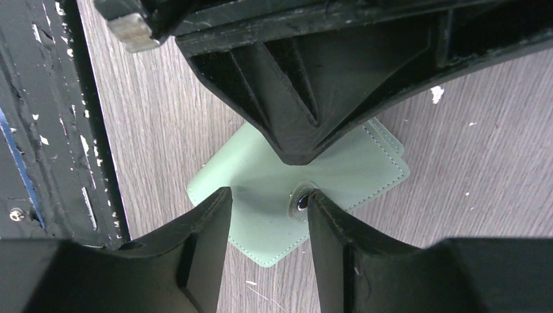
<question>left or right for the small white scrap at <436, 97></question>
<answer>right</answer>
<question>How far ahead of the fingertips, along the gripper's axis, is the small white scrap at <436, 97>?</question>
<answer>4 cm</answer>
